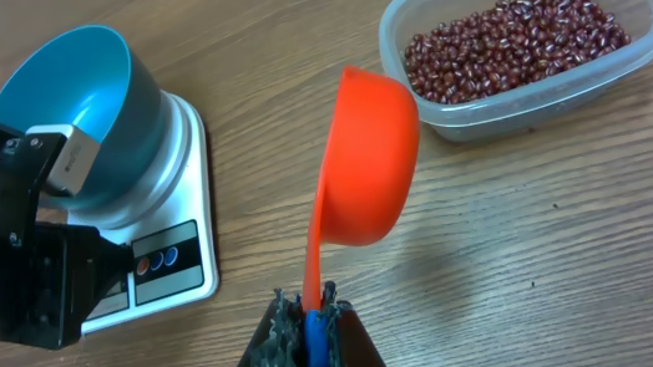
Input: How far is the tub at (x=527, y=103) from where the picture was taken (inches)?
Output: 9
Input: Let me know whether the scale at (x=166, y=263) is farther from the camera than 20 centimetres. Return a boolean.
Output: True
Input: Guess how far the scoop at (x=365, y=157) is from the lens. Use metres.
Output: 0.12
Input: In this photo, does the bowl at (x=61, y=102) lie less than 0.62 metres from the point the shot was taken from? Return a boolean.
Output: True
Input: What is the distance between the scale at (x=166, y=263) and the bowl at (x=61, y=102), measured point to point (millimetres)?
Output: 205
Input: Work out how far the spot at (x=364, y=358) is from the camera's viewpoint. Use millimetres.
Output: 66
